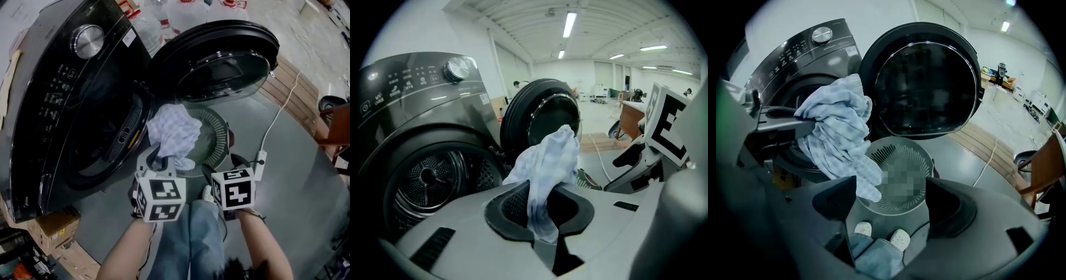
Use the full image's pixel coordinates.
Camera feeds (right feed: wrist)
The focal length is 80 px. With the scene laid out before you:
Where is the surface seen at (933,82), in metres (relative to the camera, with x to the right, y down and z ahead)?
(0.124, -0.163, 0.198)

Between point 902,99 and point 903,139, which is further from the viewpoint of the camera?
point 903,139

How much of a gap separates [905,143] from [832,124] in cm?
34.5

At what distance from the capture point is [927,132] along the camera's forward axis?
1.044 ft

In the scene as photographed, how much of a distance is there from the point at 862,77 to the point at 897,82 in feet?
0.36

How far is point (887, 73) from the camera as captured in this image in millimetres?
189

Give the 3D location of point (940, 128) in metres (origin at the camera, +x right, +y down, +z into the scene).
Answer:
(0.206, -0.044, 0.315)

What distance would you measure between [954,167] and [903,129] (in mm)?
480

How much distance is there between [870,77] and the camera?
0.20 metres

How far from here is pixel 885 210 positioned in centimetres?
25.7

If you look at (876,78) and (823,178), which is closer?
(876,78)

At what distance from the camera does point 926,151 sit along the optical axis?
30.9 cm

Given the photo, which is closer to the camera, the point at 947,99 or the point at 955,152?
the point at 947,99

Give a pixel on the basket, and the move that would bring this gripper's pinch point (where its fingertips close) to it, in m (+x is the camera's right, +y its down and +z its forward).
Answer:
(885,155), offset (-0.028, 0.061, 0.423)

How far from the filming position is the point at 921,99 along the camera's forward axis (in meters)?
0.24

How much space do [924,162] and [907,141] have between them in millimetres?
128

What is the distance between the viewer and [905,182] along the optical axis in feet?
1.70

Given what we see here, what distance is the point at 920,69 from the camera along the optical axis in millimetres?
173
